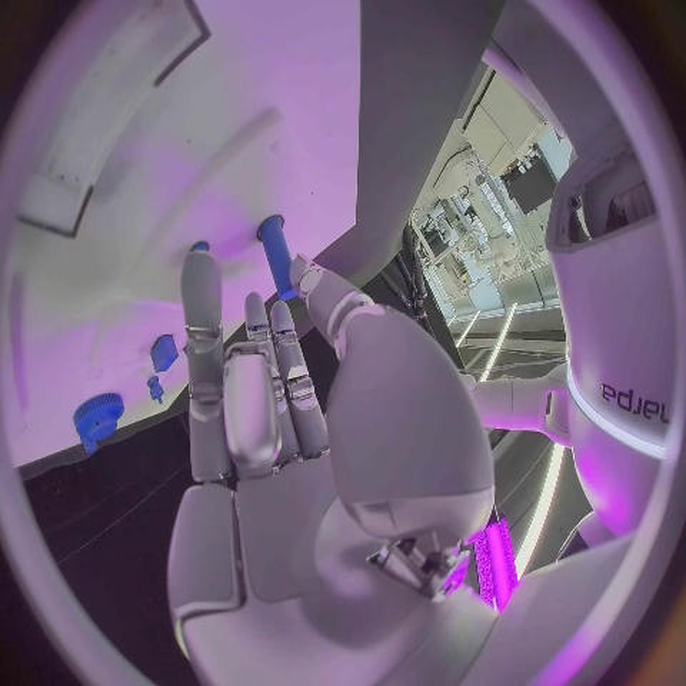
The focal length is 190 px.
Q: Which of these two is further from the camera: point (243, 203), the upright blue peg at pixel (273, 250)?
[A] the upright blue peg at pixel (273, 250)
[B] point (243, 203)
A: A
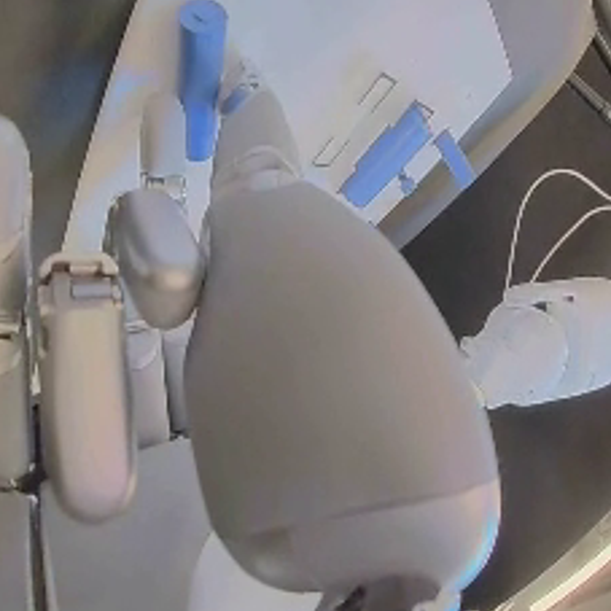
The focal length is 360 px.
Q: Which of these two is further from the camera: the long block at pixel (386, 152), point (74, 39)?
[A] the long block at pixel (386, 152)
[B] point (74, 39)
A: A
